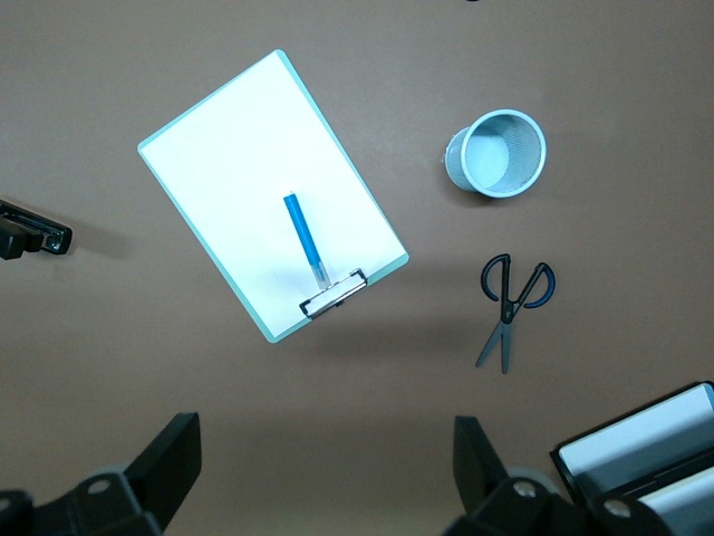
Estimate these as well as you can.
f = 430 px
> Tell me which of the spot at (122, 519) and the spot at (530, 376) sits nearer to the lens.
spot at (122, 519)
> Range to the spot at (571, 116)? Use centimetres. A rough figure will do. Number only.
54
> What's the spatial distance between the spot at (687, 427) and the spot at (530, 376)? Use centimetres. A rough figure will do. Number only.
22
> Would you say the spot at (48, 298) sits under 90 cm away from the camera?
Yes.
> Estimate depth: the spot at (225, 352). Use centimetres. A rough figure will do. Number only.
59
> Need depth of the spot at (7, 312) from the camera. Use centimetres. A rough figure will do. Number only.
59
